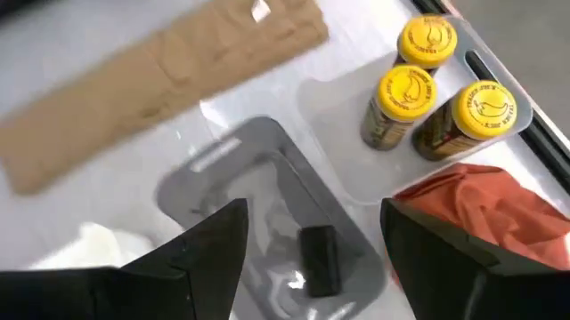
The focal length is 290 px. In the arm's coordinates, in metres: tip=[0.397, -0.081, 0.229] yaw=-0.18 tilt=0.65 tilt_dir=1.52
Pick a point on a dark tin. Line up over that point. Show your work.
Dark tin: pixel (318, 258)
Where the gripper would land: (318, 230)
Error right in the image ≈ -0.001 m
Error up in the image ≈ -0.024 m
Image right, in the arm's axes = (cos(yaw), sin(yaw)) = (cos(-0.18), sin(-0.18)) = (0.984, -0.179)
Image up, in the arm's axes = (-sin(yaw), cos(yaw)) = (0.179, 0.984)
Move = error right * image right + error up * image up = -0.001 * (0.984, -0.179) + (-0.024) * (0.179, 0.984) = (-0.005, -0.023) m
Goal = tip + move = (0.397, -0.081) + (-0.005, -0.023) = (0.392, -0.104) m
Length of the move = sqrt((-0.005)^2 + (-0.023)^2) = 0.024 m
Lined up before moving (within 0.02 m)? 0.024 >= 0.02, so no
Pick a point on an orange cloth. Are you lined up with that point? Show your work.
Orange cloth: pixel (482, 204)
Where the gripper would land: (318, 230)
Error right in the image ≈ 0.163 m
Error up in the image ≈ 0.027 m
Image right, in the arm's axes = (cos(yaw), sin(yaw)) = (cos(-0.18), sin(-0.18)) = (0.984, -0.179)
Image up, in the arm's axes = (-sin(yaw), cos(yaw)) = (0.179, 0.984)
Move = error right * image right + error up * image up = 0.163 * (0.984, -0.179) + 0.027 * (0.179, 0.984) = (0.165, -0.003) m
Goal = tip + move = (0.397, -0.081) + (0.165, -0.003) = (0.562, -0.084) m
Length of the move = sqrt(0.165^2 + (-0.003)^2) = 0.165 m
Lined up (within 0.02 m)? 0.165 >= 0.02, so no
